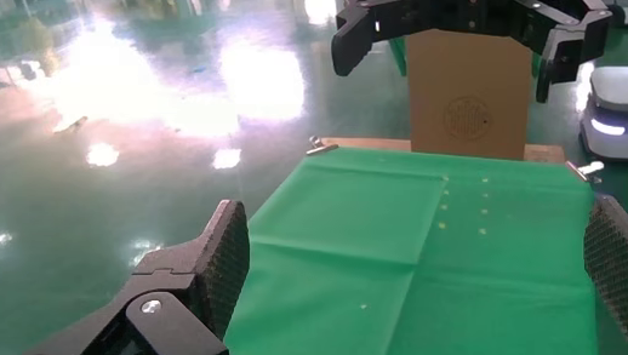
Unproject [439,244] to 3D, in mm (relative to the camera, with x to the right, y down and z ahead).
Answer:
(201, 106, 820)

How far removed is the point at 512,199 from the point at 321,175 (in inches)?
14.24

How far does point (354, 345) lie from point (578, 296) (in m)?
0.315

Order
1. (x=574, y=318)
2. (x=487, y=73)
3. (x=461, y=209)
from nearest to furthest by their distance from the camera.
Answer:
(x=574, y=318) < (x=461, y=209) < (x=487, y=73)

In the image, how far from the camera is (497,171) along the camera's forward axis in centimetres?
98.0

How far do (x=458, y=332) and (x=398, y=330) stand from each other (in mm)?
80

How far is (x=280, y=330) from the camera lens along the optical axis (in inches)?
28.17

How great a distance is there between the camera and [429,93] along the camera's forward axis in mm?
1654

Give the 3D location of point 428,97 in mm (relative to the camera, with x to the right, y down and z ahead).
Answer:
(370, -256, 1662)

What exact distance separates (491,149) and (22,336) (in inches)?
65.54

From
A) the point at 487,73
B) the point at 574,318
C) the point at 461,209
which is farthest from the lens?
the point at 487,73

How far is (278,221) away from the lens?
92.2 centimetres

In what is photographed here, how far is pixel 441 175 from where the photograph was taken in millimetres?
992

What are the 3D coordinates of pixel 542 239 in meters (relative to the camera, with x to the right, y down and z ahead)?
(0.362, 0.098, 0.794)

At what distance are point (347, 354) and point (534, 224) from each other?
38.6 cm

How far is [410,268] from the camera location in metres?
0.783

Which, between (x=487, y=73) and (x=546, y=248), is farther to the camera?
(x=487, y=73)

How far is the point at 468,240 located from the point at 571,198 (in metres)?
0.218

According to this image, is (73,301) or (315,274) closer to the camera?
(315,274)

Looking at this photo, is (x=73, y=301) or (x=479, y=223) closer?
(x=479, y=223)

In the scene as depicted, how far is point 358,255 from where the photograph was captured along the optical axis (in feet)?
2.701

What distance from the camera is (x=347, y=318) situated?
717mm

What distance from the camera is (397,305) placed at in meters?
0.724
